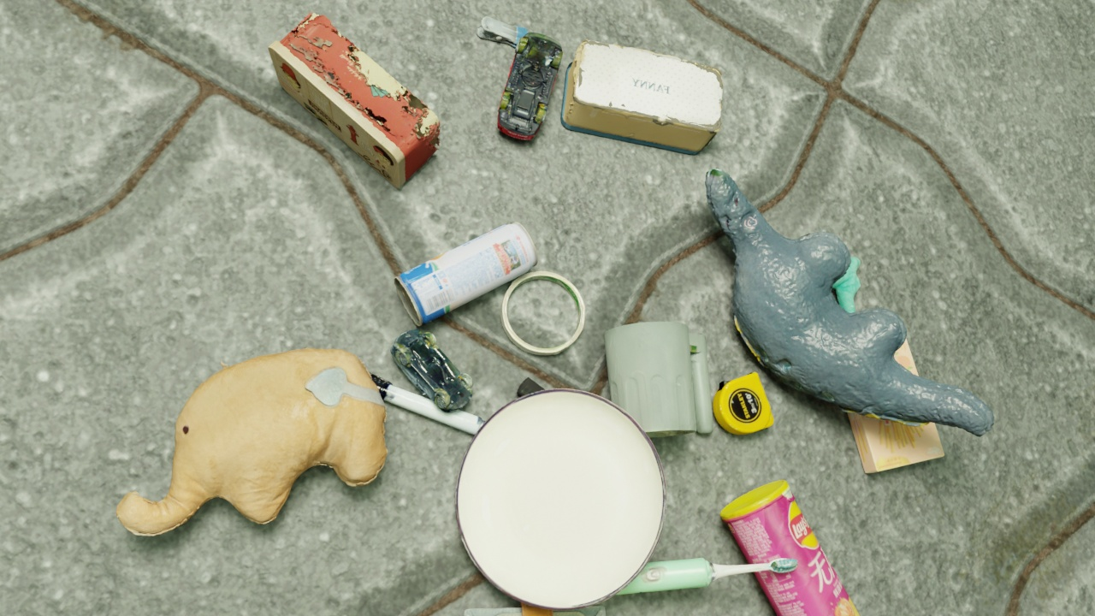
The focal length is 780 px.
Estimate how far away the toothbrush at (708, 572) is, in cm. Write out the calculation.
Edges: (634, 578), (798, 563)
True span across the line of sight ~ 14.9 cm
Span in pixels = sqrt((798 - 634)**2 + (578 - 563)**2) = 165 px
Distance = focal length * true span / span in pixels = 780 * 14.9 / 165 = 70.4 cm
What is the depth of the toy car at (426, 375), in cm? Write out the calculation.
Edges: (401, 334), (464, 408)
True span across the line of sight ~ 9.1 cm
Span in pixels = sqrt((464 - 401)**2 + (408 - 334)**2) = 97 px
Distance = focal length * true span / span in pixels = 780 * 9.1 / 97 = 73.2 cm
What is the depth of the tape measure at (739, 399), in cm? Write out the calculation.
Edges: (732, 379), (749, 434)
True span across the line of sight ~ 5.8 cm
Span in pixels = sqrt((749 - 732)**2 + (434 - 379)**2) = 58 px
Distance = focal length * true span / span in pixels = 780 * 5.8 / 58 = 78.0 cm
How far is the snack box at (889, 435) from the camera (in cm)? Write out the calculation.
Edges: (904, 342), (939, 458)
True span across the line of sight ~ 13.0 cm
Span in pixels = sqrt((939 - 904)**2 + (458 - 342)**2) = 121 px
Distance = focal length * true span / span in pixels = 780 * 13.0 / 121 = 83.8 cm
